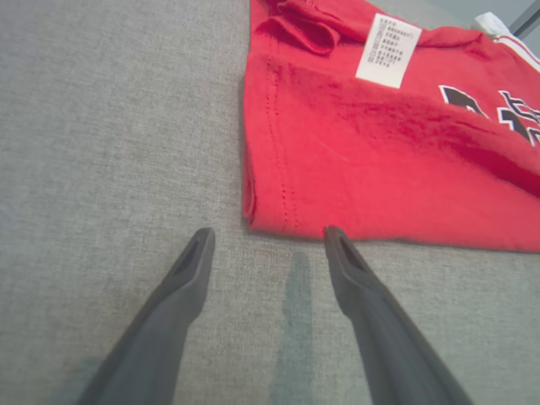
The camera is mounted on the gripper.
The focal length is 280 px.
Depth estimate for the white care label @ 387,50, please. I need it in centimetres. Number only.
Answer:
14.5
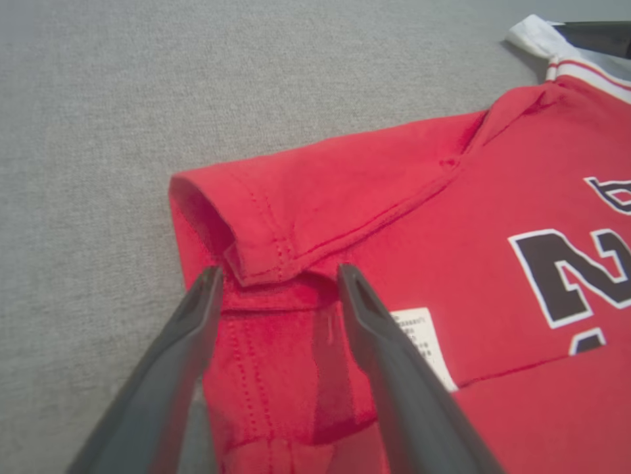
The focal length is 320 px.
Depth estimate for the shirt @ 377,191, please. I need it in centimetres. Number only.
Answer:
14.2
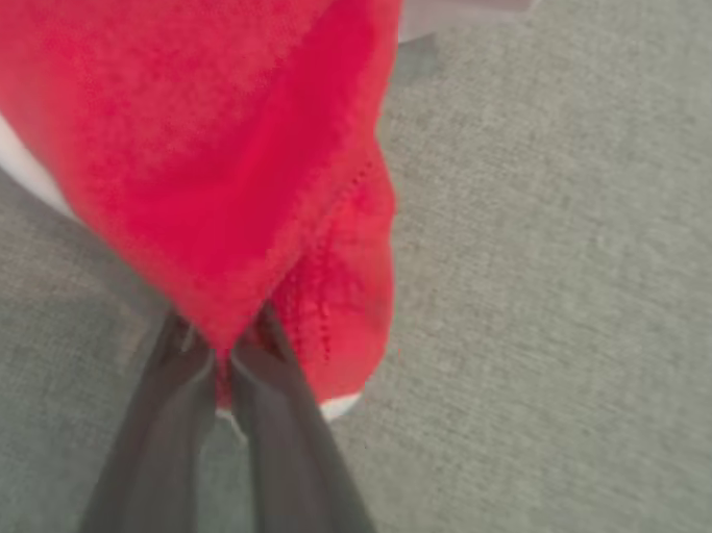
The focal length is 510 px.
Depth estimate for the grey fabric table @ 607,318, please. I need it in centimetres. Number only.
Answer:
13.6
